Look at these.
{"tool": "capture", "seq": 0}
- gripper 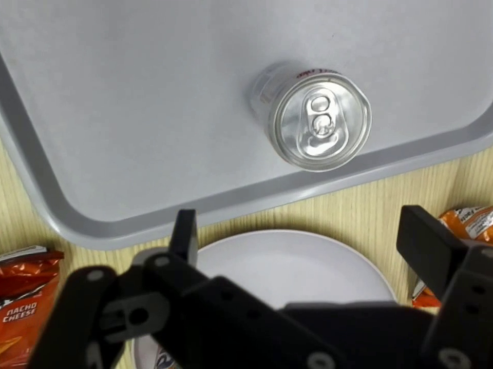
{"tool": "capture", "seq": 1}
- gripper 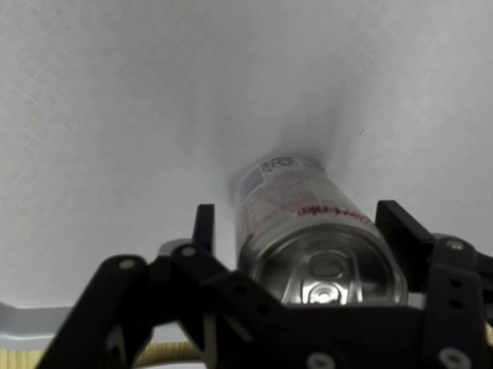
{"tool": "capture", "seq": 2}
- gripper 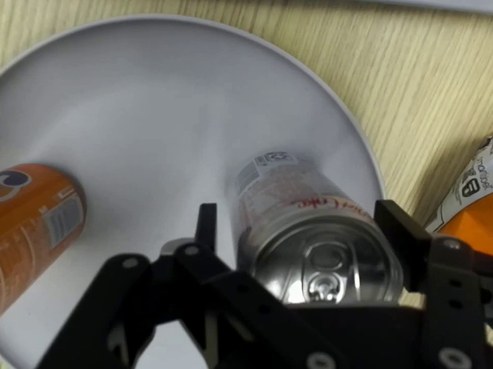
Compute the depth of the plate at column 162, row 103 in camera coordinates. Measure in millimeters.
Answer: Roughly 209 mm.
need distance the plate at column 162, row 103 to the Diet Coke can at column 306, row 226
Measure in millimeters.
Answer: Roughly 120 mm.
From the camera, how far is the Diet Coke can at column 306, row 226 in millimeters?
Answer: Roughly 130 mm.
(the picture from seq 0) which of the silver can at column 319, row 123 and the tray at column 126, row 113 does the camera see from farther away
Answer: The tray.
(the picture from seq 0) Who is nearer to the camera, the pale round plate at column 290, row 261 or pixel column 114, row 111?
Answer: Pixel column 114, row 111.
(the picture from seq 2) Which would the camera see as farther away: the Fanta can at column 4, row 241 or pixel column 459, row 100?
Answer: Pixel column 459, row 100.
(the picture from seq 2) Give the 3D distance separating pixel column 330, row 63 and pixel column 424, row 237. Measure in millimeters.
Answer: Roughly 118 mm.
